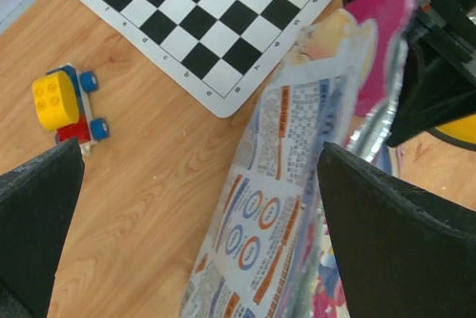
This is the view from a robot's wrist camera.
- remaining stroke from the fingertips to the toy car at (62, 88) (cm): 22
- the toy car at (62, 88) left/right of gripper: left
